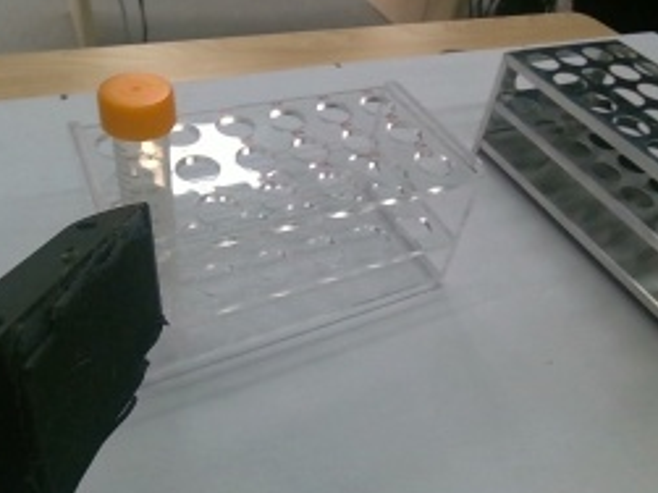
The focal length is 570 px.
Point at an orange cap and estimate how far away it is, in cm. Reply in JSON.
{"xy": [135, 95], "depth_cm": 15.9}
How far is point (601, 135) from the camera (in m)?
0.294
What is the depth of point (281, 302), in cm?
24.4
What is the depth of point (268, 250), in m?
0.217
